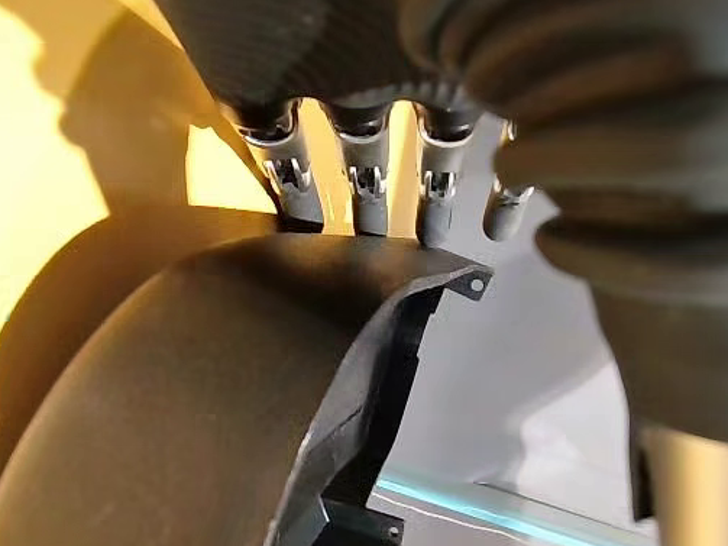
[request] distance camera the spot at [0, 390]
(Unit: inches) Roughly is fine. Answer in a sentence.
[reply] Its depth is about 3 inches.
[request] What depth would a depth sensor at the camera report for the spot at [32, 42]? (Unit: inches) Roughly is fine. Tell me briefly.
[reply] Maybe 3 inches.
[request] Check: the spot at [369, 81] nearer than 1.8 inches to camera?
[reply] nope
